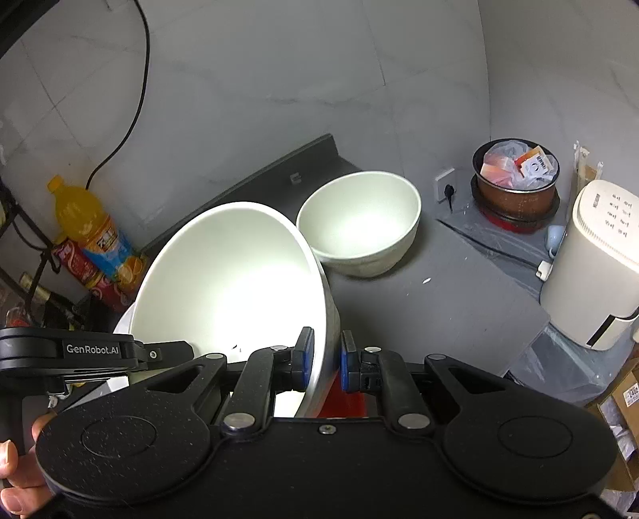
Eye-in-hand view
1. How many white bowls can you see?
Two white bowls
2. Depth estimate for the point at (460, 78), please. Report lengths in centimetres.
approximately 60.4 cm
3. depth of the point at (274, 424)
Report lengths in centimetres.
approximately 5.5 cm
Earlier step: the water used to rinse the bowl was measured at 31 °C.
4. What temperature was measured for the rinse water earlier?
31 °C
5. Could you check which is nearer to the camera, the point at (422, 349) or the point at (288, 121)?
the point at (422, 349)
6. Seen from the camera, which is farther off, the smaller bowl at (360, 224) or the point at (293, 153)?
the point at (293, 153)
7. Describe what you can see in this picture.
A black gripper is in front of a large white bowl on a grey kitchen counter, with a smaller white bowl, a bottle of yellow liquid, stacked pots and a white appliance around it.
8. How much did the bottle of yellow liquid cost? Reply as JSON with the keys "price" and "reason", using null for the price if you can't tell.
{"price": null, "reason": "The photo doesn't show what the bottle cost."}
